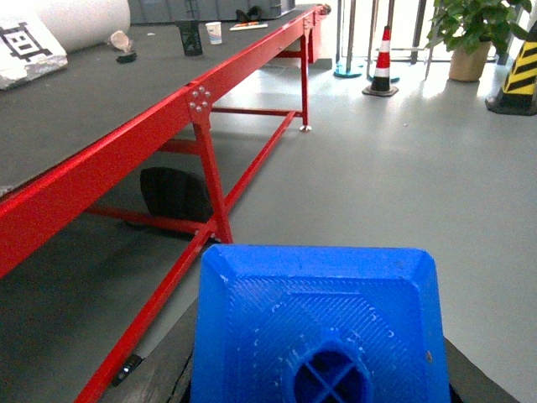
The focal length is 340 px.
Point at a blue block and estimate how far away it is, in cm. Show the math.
Pixel: (303, 323)
Edges: (196, 324), (440, 324)
Size in the image = 440 - 196 = 244 px
True size ≈ 4.8 cm
Distance from the camera = focal length * true size / size in the image = 340 * 4.8 / 244 = 6.7 cm
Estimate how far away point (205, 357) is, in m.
0.06
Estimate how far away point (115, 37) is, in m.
1.56
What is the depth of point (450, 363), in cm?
6.7
